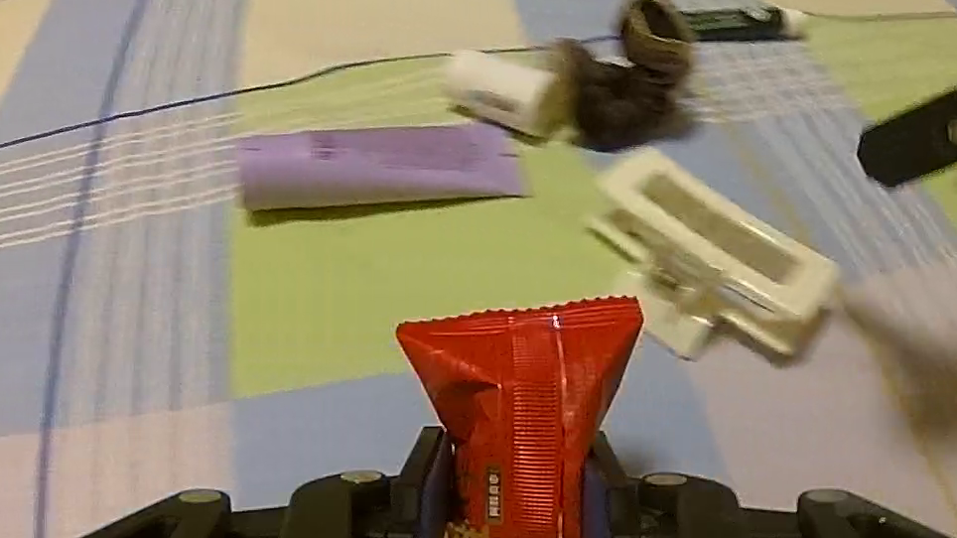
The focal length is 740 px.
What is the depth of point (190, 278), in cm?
26.0
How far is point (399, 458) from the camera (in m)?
0.217
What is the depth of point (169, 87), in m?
0.336
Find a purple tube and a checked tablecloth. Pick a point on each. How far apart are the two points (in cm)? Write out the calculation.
Purple tube: pixel (379, 170), depth ≈ 27.2 cm
Checked tablecloth: pixel (136, 269), depth ≈ 26.3 cm
Difference in the image plane ≈ 10.4 cm
Depth difference = 27.2 − 26.3 = 0.9 cm
Straight-line distance = √(difference in the image plane² + depth difference²) = √(10.4² + 0.9²) = 10.4 cm
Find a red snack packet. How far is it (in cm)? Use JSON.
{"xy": [518, 428], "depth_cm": 13.8}
